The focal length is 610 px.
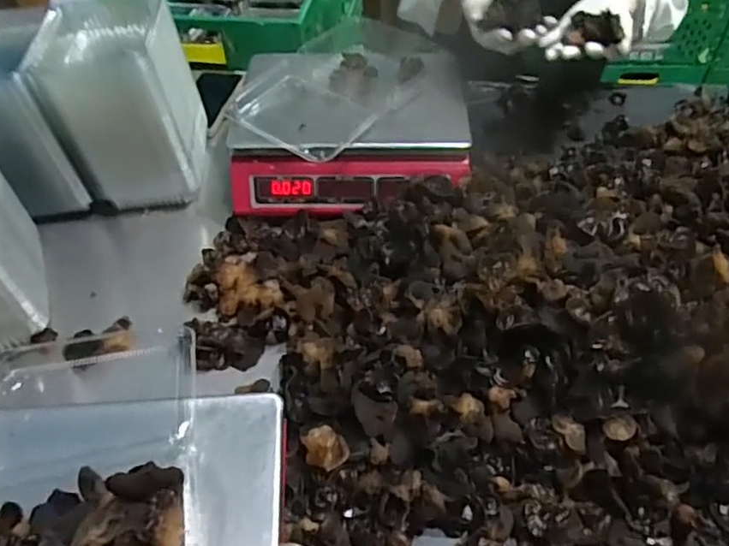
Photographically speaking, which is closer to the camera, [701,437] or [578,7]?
[701,437]

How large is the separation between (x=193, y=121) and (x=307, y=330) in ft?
1.163

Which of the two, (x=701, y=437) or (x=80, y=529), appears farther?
(x=701, y=437)

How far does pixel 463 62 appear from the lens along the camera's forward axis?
0.974 m

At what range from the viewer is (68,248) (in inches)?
30.69

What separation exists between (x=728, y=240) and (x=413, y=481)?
13.71 inches

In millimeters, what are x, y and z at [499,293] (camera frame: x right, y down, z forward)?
(124, 18, 551)

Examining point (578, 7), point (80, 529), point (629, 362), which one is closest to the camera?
point (80, 529)

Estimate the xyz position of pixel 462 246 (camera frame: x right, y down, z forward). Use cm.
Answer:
(10.5, -2.9, 64.9)

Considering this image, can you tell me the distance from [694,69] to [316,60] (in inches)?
53.53

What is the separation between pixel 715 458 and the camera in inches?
20.03

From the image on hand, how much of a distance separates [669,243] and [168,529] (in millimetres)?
473

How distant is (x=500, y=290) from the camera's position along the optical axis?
55.8 cm

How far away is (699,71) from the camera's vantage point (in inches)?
67.05

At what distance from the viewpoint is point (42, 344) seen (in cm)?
65.4

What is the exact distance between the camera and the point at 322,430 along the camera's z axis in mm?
543

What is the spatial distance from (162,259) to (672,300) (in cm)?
65.6

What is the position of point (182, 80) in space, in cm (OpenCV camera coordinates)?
(-22.9, -24.2, 76.9)

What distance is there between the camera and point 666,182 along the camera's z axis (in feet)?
2.070

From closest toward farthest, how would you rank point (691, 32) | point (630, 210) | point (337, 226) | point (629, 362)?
point (629, 362) < point (630, 210) < point (337, 226) < point (691, 32)

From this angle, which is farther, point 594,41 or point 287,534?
point 594,41

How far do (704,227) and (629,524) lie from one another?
0.274m

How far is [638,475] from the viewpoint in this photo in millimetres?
519
